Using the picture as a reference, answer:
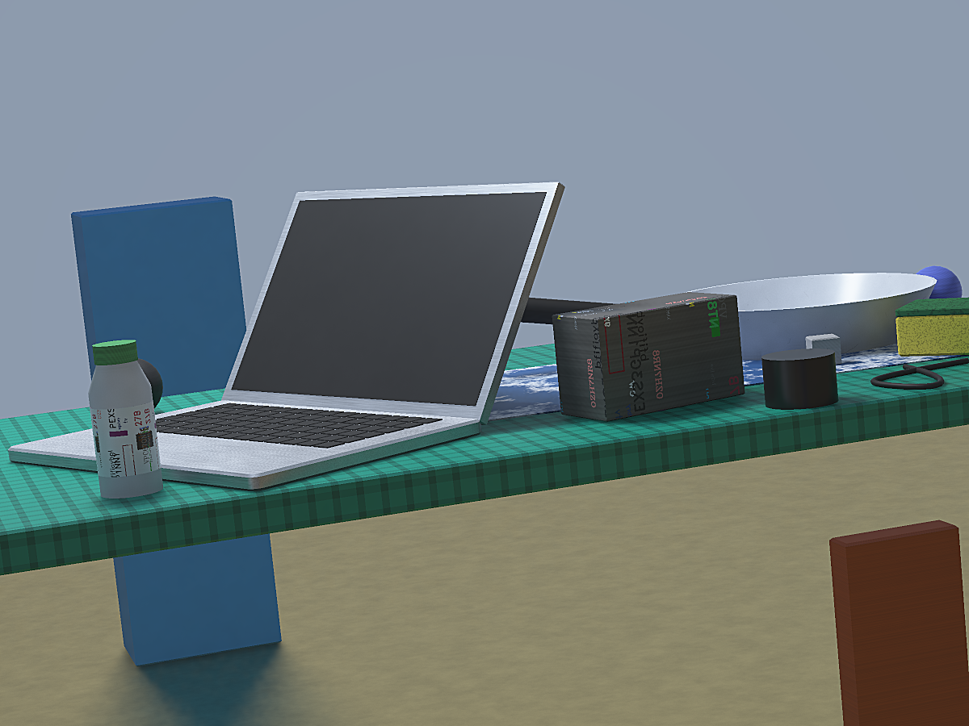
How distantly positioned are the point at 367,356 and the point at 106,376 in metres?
0.290

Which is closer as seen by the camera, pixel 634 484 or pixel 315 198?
pixel 315 198

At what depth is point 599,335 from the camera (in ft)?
5.307

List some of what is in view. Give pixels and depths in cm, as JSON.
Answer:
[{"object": "box", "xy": [648, 355], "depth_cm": 164.2}, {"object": "bottle", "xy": [123, 423], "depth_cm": 151.2}]

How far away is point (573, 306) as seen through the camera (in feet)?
6.209

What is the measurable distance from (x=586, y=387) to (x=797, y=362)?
157 millimetres

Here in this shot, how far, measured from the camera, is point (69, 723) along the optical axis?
14.297 feet

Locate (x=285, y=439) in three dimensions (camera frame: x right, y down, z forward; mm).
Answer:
(-146, 56, 1620)

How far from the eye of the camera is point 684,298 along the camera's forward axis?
1.688 metres

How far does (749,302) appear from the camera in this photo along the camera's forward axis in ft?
6.694

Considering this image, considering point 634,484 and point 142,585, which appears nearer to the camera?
point 142,585

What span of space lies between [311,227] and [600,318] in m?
0.355

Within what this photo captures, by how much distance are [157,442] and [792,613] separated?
10.737ft

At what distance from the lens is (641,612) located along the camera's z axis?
4.781m

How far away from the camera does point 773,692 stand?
4.107 metres

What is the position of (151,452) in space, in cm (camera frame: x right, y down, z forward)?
(-22.9, 6.1, 152.5)

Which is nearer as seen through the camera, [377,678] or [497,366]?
[497,366]

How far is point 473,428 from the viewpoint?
1627 millimetres
